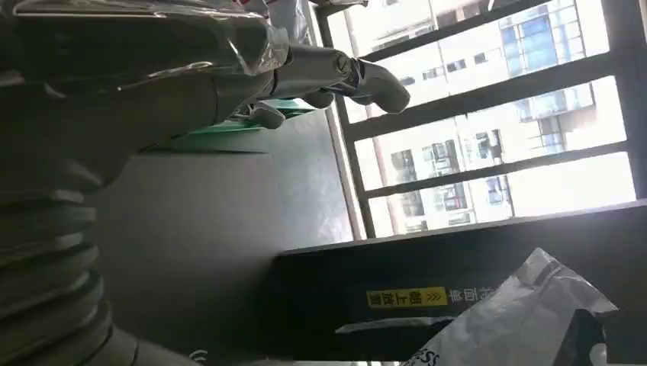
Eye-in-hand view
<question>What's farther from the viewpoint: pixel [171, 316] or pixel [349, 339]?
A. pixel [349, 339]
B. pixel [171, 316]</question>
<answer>A.</answer>
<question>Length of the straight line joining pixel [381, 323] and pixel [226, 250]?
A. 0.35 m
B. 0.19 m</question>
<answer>B.</answer>
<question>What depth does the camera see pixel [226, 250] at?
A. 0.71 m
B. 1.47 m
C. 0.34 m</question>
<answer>C.</answer>
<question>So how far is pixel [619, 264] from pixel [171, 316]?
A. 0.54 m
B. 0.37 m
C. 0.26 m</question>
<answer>B.</answer>
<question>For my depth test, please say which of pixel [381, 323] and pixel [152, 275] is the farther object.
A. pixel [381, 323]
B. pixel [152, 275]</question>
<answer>A.</answer>
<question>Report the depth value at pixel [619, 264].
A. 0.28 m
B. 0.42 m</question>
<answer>A.</answer>
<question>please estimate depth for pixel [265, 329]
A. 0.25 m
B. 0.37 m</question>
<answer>B.</answer>
